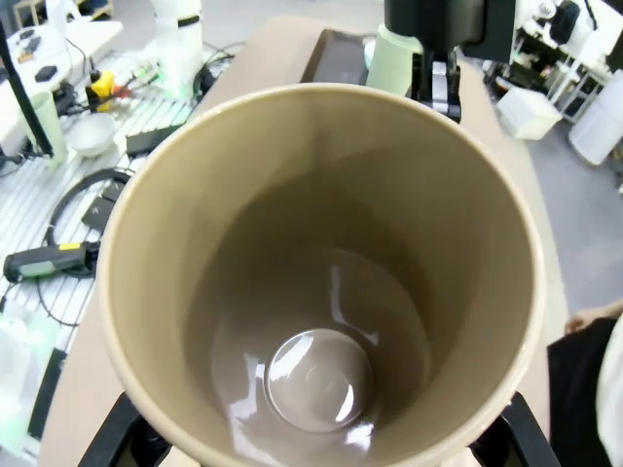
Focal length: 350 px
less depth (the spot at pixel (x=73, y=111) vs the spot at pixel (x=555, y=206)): the spot at pixel (x=73, y=111)
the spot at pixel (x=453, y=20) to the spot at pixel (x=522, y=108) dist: 249 centimeters
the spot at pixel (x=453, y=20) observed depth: 17 centimeters
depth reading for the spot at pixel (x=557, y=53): 206 centimeters
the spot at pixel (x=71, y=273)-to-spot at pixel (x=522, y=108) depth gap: 158 centimeters
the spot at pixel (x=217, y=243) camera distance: 12 centimeters
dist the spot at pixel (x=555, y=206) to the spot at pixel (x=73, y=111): 249 centimeters
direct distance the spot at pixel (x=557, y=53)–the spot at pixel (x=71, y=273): 321 centimeters
